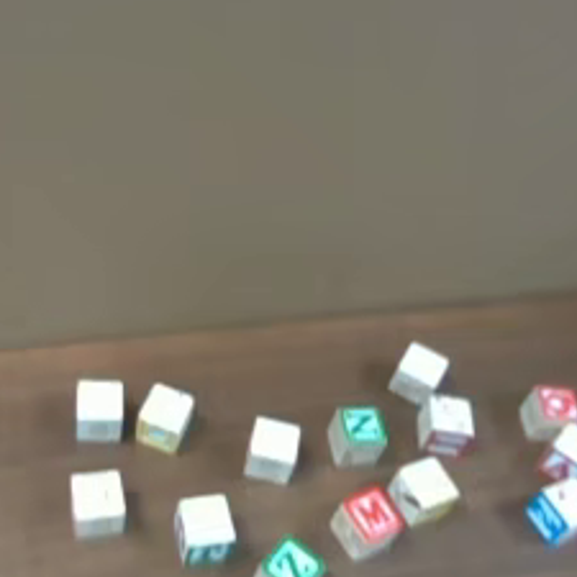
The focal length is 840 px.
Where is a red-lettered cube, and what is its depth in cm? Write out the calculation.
Position in the image: (370, 524)
Endpoints: (339, 541), (392, 506)
Apparent size = √((392 − 339)² + (541 − 506)²) = 64 px
Actual size ≈ 4.1 cm
Depth = focal length × actual size ÷ apparent size = 840 × 4.1 ÷ 64 = 53.8 cm
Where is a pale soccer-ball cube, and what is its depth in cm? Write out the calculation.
Position in the image: (96, 485)
Endpoints: (96, 473), (101, 537)
Apparent size = √((101 − 96)² + (537 − 473)²) = 64 px
Actual size ≈ 4.0 cm
Depth = focal length × actual size ÷ apparent size = 840 × 4.0 ÷ 64 = 52.5 cm
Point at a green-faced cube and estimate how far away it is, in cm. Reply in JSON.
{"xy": [288, 573], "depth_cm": 49.2}
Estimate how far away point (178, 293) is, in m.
0.61
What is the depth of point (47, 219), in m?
0.53
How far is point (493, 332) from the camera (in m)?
0.68
